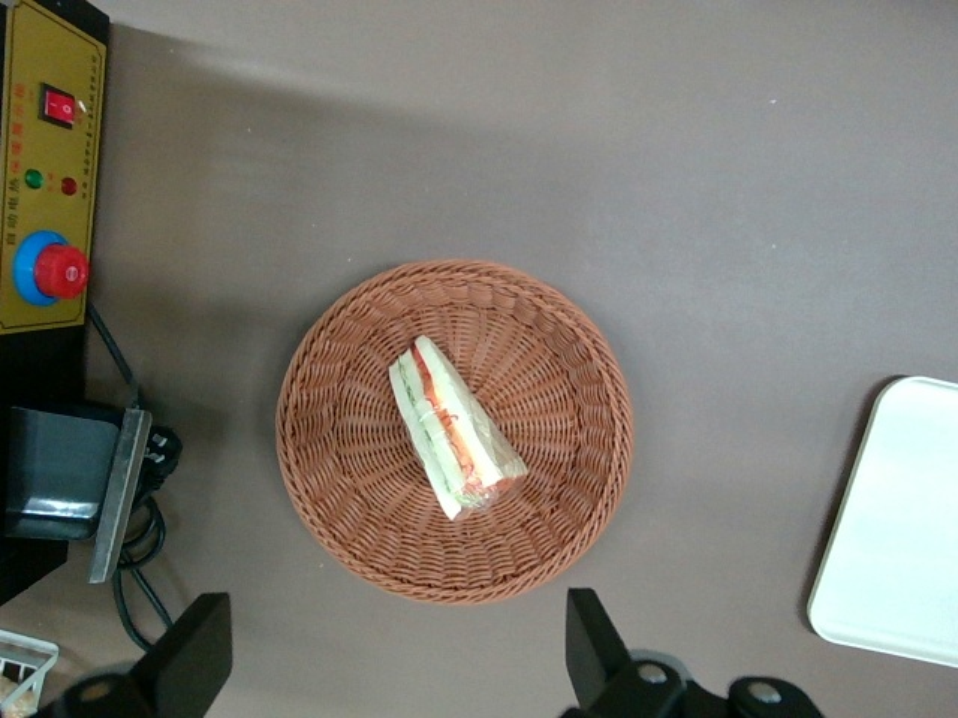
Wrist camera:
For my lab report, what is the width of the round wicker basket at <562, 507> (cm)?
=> approx. 29.2 cm
